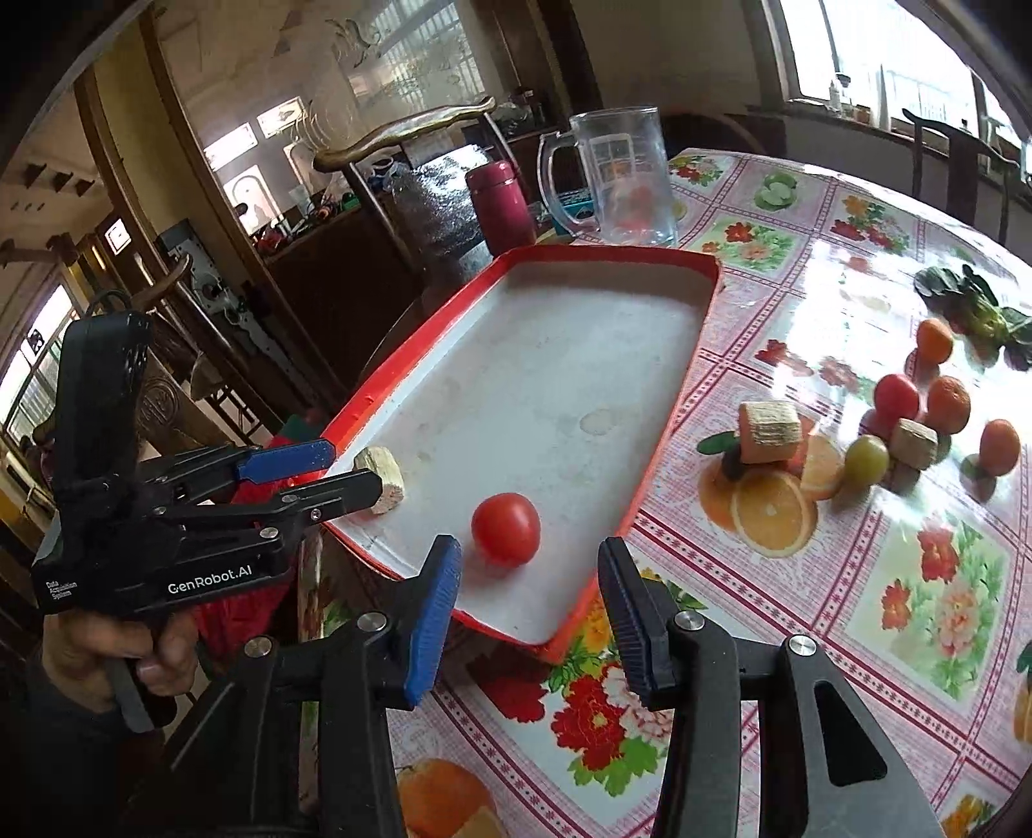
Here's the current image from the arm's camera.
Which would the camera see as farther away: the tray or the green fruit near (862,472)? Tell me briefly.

The tray.

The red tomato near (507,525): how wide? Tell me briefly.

The red tomato near (507,525): about 3.0cm.

